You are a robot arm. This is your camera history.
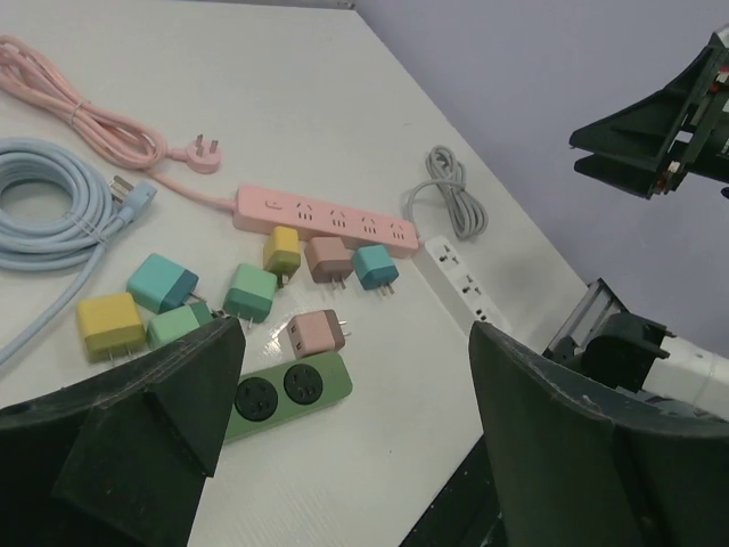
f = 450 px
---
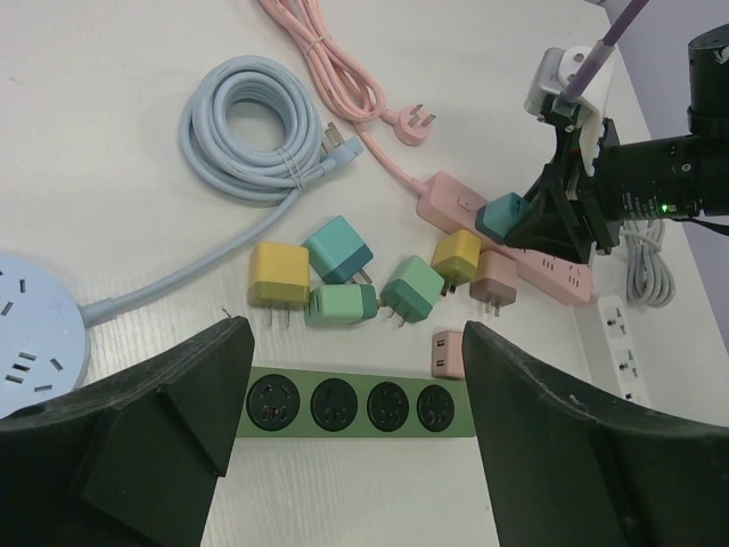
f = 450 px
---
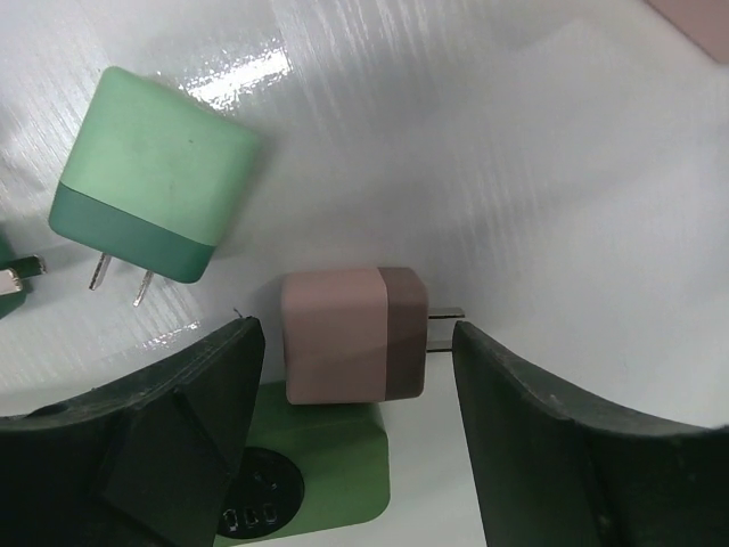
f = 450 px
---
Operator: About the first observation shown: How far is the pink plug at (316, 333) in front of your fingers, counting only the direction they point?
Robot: Estimated 146 mm.
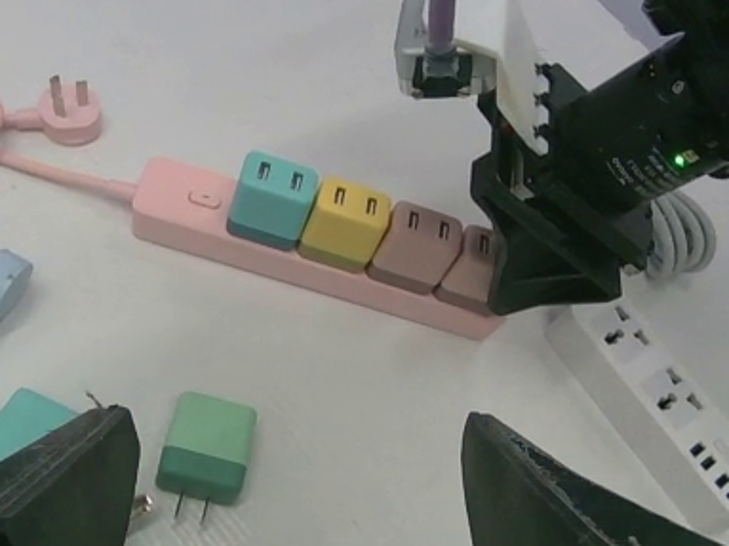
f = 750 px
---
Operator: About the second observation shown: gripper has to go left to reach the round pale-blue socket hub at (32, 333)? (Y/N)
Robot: Y
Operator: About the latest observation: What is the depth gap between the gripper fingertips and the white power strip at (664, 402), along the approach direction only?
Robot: Around 175 mm forward.
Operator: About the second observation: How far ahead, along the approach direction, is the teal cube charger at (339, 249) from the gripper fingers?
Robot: 160 mm or so.
